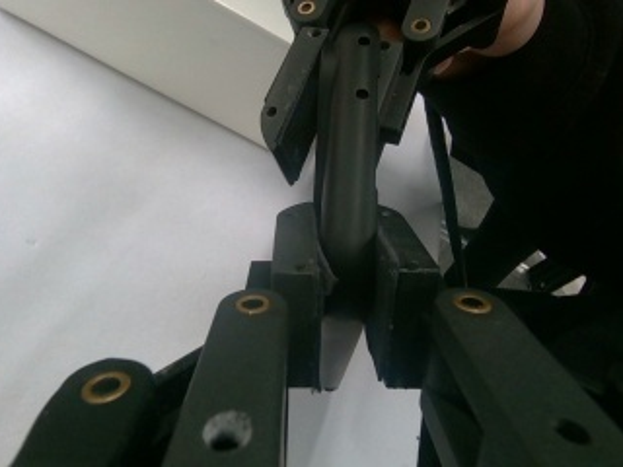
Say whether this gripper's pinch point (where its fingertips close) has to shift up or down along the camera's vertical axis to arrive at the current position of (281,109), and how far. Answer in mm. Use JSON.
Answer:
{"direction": "up", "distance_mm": 36}

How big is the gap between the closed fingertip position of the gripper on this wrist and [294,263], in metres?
0.03

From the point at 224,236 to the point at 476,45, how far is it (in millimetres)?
194

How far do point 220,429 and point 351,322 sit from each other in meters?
0.05

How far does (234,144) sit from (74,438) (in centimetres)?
30.1

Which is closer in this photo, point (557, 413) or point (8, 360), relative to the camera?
point (557, 413)

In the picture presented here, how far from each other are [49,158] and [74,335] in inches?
4.71

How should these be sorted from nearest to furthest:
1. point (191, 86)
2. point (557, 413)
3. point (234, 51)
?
point (557, 413), point (234, 51), point (191, 86)

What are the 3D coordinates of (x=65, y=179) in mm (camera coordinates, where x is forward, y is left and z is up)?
(252, 152, 33)

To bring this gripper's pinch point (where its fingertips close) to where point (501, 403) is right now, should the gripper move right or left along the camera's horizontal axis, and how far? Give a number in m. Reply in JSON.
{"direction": "right", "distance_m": 0.018}

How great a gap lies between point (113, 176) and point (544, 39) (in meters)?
0.26

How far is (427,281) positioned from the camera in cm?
7.8

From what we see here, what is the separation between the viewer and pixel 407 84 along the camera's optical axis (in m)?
0.12

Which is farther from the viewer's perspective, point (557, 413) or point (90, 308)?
point (90, 308)

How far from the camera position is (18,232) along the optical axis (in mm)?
223

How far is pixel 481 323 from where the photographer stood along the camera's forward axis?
0.224ft

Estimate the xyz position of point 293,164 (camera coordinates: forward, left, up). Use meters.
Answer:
(0.117, 0.005, 0.019)

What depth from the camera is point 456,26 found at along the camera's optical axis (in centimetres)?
12.4

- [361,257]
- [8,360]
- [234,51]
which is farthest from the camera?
[234,51]

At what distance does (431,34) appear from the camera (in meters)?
0.12

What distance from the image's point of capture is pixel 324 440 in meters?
0.23

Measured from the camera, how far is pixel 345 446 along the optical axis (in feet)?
0.77

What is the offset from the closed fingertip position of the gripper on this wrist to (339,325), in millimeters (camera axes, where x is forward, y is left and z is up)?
(-15, -2, -19)

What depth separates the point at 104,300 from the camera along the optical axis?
222 millimetres

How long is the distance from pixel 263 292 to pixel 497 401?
0.04 m

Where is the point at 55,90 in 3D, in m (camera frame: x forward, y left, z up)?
(0.288, 0.181, 0.101)

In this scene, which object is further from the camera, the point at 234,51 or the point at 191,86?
the point at 191,86
